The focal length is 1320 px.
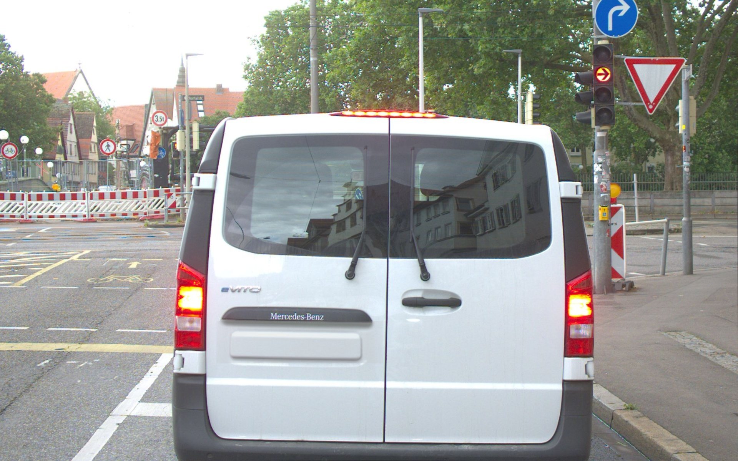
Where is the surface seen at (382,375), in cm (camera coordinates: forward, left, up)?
(545, -6, -62)

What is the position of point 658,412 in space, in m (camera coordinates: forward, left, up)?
(8.77, -1.94, -1.24)

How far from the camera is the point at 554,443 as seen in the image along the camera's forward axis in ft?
18.1

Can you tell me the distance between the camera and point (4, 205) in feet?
151

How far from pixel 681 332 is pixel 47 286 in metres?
9.01

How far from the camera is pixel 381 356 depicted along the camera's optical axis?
17.9 feet

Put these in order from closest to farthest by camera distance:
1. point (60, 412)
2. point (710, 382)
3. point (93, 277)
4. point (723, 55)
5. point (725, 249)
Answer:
1. point (60, 412)
2. point (710, 382)
3. point (93, 277)
4. point (725, 249)
5. point (723, 55)

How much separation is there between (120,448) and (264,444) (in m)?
2.62

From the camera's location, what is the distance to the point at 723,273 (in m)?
20.8

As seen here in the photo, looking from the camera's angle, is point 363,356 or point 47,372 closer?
point 363,356

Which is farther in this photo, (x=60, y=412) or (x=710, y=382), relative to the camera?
(x=710, y=382)

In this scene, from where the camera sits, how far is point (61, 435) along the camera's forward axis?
824cm

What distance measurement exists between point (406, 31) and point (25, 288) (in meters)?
35.0

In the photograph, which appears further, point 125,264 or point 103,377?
point 125,264

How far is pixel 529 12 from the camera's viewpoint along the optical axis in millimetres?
42218

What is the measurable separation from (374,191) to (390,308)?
0.49 m

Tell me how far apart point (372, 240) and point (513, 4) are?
37601 millimetres

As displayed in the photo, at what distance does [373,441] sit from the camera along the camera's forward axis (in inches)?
214

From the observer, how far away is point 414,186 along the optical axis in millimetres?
5523

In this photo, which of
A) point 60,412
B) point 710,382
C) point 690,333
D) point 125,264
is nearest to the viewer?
point 60,412

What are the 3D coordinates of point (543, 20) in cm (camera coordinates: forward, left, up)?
(4294, -577, 664)

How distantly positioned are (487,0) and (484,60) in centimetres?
819

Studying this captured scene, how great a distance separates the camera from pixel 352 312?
5.44 meters
